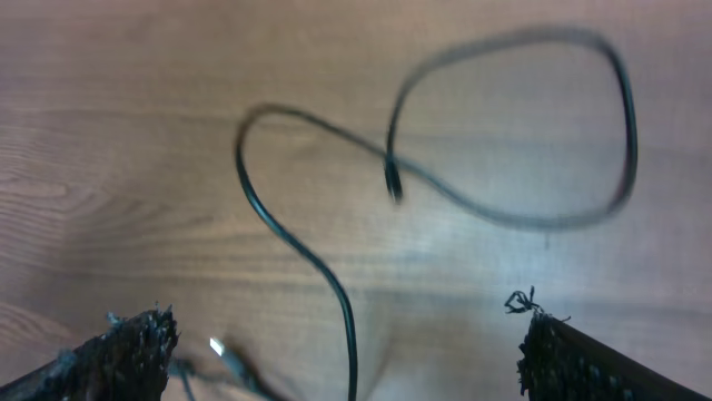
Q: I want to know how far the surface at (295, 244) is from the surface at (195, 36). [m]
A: approx. 0.255 m
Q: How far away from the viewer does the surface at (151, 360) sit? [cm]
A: approx. 8.4 cm
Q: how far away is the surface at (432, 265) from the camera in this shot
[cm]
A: approx. 25.1 cm
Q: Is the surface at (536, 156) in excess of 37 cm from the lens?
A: no
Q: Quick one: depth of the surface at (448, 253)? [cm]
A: approx. 25.0 cm
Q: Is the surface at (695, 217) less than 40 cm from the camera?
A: yes
